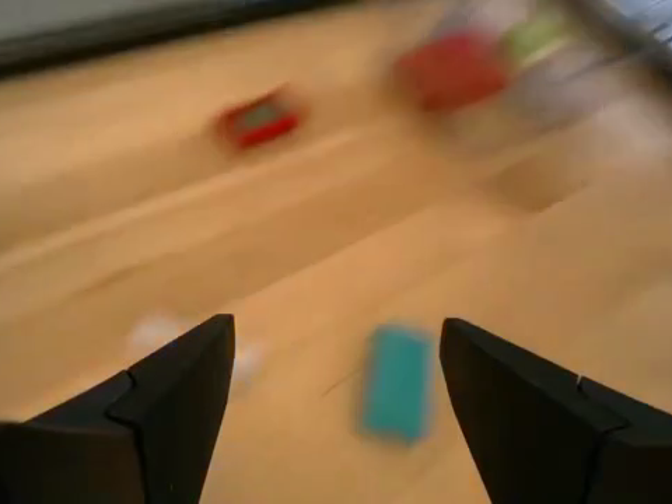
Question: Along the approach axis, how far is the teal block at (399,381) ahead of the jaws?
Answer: 12.7 cm forward.

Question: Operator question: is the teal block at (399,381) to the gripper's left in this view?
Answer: no

